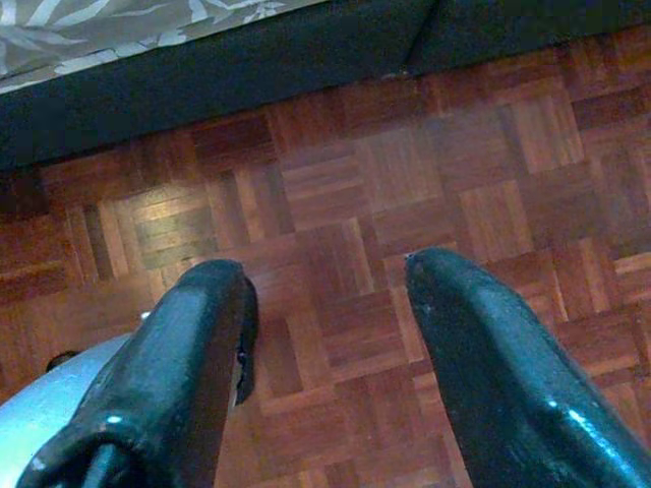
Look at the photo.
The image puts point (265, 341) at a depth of 67.5 centimetres.
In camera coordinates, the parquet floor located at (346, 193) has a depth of 68.2 centimetres.
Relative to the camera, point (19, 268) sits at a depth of 67.1 centimetres.
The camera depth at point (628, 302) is 70.2 centimetres.
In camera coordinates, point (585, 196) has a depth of 70.1 centimetres.
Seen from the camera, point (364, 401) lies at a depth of 68.0 centimetres.
